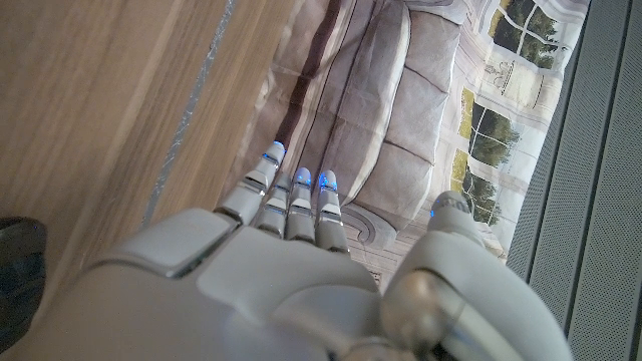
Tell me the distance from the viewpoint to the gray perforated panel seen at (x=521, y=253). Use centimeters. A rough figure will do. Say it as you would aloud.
One hundred twenty-one centimetres
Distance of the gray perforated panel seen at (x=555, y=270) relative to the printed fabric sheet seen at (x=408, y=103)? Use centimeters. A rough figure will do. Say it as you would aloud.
One hundred nineteen centimetres
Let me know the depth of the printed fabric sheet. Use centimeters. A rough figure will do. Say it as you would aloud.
Fifty-four centimetres
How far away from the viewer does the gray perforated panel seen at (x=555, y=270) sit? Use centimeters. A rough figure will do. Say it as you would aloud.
One hundred eight centimetres
